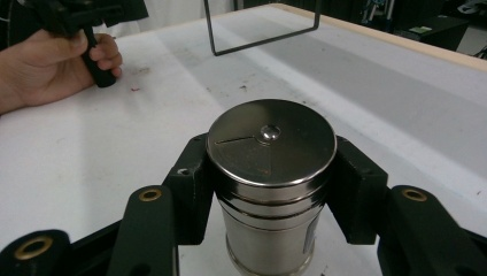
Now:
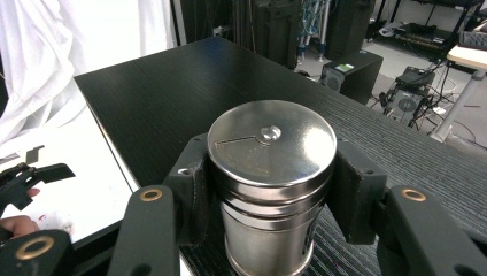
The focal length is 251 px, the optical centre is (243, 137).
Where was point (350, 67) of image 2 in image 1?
[427, 29]
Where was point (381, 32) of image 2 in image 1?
[461, 9]
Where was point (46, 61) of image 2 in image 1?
hidden
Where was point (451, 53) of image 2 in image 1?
out of view
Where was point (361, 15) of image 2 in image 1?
out of view
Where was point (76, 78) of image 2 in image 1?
out of view
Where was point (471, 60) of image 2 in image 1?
out of view
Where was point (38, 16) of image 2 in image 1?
out of view
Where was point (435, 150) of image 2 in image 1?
out of view
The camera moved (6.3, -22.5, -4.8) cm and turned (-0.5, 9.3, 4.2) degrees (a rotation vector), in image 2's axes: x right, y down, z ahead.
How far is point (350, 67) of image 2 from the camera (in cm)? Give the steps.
In image 1: (427, 29)
Lens distortion: small
Without the rotation = (427, 29) rotated by (0.5, -9.3, -4.2) degrees = (364, 26)
Parallax in y = 26 - 67 = -41 px
Pixels from centre = 26 - 137 = -111 px
Depth = (focal length * move down - pixels from centre * move ahead) / parallax = (251 * (-22.5) - (-111) * (-4.8)) / (-41) = (-5647.5 - 532.8) / (-41) = -6180.3 / (-41) = 150.7 cm
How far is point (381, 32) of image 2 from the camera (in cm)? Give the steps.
In image 1: (461, 9)
Lens distortion: small
Without the rotation = (461, 9) rotated by (0.5, -9.3, -4.2) degrees = (390, 8)
Parallax in y = 8 - 32 = -24 px
Pixels from centre = 8 - 137 = -129 px
Depth = (focal length * move down - pixels from centre * move ahead) / parallax = (251 * (-22.5) - (-129) * (-4.8)) / (-24) = (-5647.5 - 619.2) / (-24) = -6266.7 / (-24) = 261.1 cm
